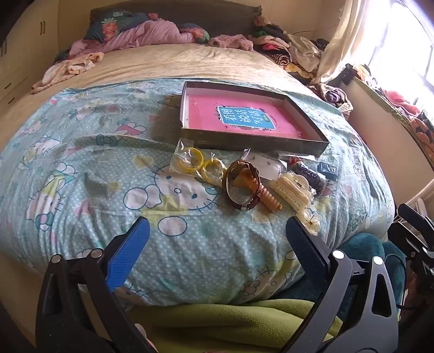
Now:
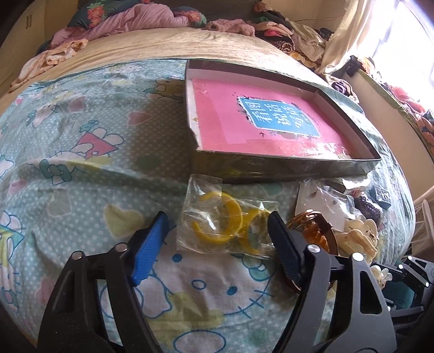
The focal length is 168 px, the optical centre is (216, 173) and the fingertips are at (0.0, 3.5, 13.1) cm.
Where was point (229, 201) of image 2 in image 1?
[196, 151]
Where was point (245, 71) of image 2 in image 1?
[227, 88]
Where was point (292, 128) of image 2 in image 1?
[250, 124]
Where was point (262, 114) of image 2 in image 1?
[230, 116]
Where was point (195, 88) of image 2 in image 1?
[190, 101]
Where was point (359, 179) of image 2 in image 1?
[304, 155]
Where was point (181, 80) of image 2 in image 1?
[181, 95]
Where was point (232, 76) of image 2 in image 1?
[217, 92]
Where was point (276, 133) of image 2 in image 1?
[236, 126]
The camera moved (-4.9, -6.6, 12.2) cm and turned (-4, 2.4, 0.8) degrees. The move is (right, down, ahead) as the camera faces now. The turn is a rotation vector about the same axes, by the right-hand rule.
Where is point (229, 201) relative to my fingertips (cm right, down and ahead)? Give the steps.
Match in image 1: (196, 151)
Lens distortion: small
Without the rotation = (196, 151) rotated by (4, -2.4, -0.8) degrees = (188, 139)
Shift in y = 139 - 201 = -62 px
Pixels from centre = 139 - 173 = -34 px
Depth = (focal length × move down - pixels from centre × move ahead) / shift = (168 × (-6.6) - (-34) × 12.2) / (-62) = (-1108.8 - (-414.8)) / (-62) = -694 / (-62) = 11.2 cm
Right of the camera = (x - centre x) × depth / focal length = (229 - 216) × 11.2 / 168 = 0.9 cm
Down from the camera = (y - centre y) × depth / focal length = (201 - 173) × 11.2 / 168 = 1.9 cm
From the fingertips = (right, down, depth) - fingertips = (0.9, 1.9, 11.2) - (0.0, 3.5, 13.1) = (0.9, -1.6, -1.9) cm
Is that point where the fingertips would close? no
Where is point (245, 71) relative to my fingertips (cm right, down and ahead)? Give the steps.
Match in image 1: (227, 88)
Lens distortion: too large to triangulate
Estimated depth ≈ 26.6 cm
Right of the camera ≈ 5.4 cm
Down from the camera ≈ -18.9 cm
From the fingertips = (right, down, depth) - fingertips = (5.4, -18.9, 26.6) - (0.0, 3.5, 13.1) = (5.4, -22.4, 13.5) cm
Is that point where the fingertips would close? no
